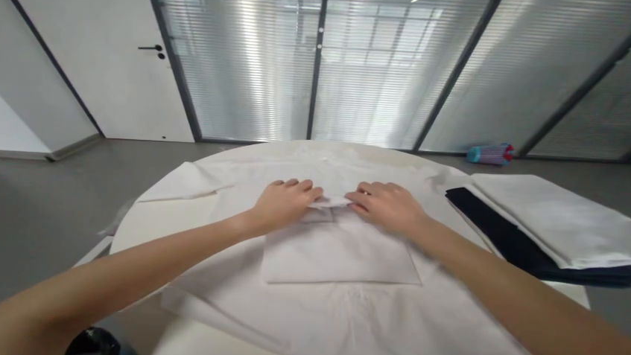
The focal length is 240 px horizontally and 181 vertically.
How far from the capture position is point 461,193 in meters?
0.487

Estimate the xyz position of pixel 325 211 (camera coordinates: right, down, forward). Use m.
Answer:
(0.016, 0.084, 0.429)

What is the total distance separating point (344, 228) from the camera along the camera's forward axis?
404 mm

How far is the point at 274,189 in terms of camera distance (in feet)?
1.182

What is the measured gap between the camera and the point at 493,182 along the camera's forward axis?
0.441m

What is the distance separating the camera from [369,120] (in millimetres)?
5490

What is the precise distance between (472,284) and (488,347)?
88 millimetres

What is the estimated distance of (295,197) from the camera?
0.348m

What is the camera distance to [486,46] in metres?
2.188

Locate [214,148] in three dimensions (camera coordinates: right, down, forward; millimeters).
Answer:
(-1024, -380, 2322)

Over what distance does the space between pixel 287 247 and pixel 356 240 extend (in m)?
0.111

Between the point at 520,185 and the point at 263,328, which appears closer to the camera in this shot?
the point at 263,328

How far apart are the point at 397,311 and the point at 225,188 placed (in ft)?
1.356

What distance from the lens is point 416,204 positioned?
1.158 feet

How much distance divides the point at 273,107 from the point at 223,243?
4.857m

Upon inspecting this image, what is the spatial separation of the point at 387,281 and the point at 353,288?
0.049m

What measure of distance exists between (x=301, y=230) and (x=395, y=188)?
6.79 inches

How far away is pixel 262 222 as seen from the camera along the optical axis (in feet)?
1.034

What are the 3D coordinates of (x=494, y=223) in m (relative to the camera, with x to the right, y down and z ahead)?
(0.297, 0.104, 0.411)
